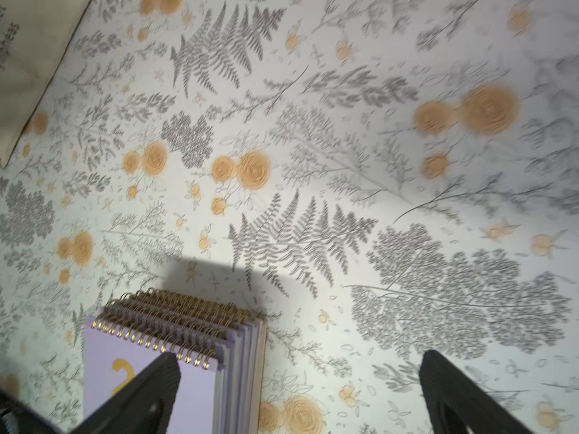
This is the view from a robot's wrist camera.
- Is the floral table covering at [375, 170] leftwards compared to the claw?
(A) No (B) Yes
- (A)
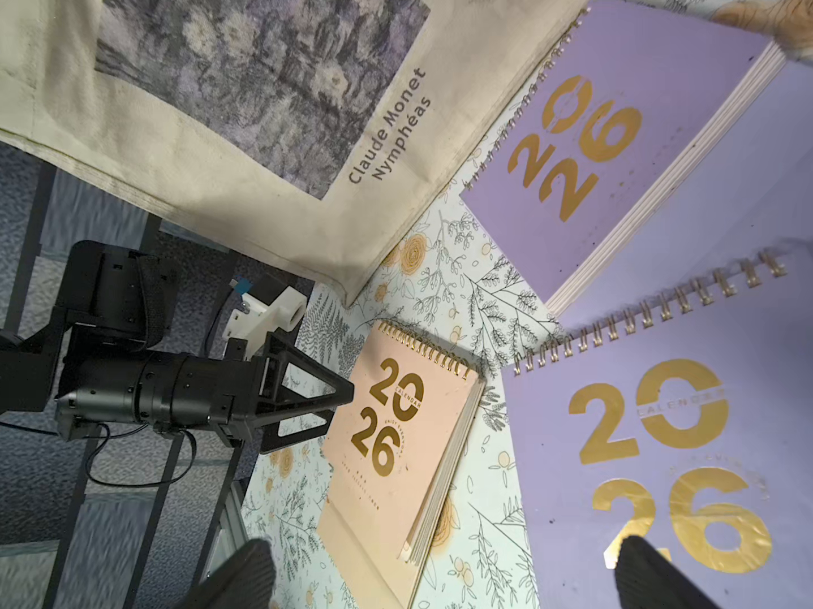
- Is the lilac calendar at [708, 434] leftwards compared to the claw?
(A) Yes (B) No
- (B)
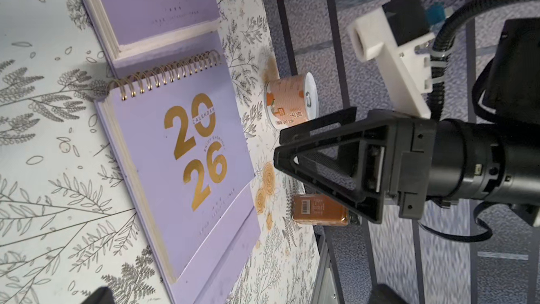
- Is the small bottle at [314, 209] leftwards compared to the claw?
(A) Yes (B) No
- (B)
